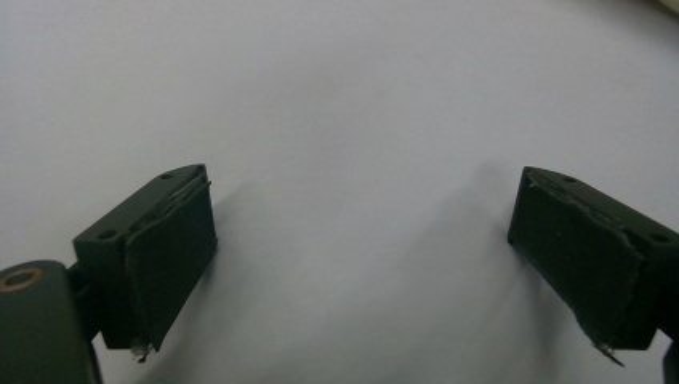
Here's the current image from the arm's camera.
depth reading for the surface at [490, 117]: 12 cm
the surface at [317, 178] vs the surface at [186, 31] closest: the surface at [317, 178]
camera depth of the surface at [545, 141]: 11 cm
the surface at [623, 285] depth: 6 cm
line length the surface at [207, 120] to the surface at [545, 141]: 11 cm
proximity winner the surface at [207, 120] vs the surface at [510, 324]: the surface at [510, 324]
